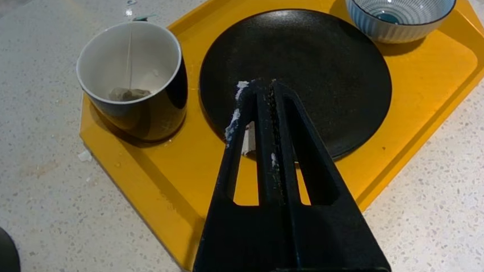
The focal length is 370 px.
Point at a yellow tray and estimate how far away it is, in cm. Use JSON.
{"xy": [163, 174], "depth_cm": 36.0}
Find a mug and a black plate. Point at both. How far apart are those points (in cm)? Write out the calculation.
Mug: pixel (148, 117), depth ≈ 31.9 cm
Black plate: pixel (294, 46), depth ≈ 43.2 cm
Difference across the image ≈ 16.5 cm
Depth difference = 43.2 - 31.9 = 11.3 cm
Total distance = √(difference across the image² + depth difference²) = √(16.5² + 11.3²) = 20.0 cm
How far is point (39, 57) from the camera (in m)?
0.454
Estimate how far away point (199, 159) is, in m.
0.367
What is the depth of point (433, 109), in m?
0.389
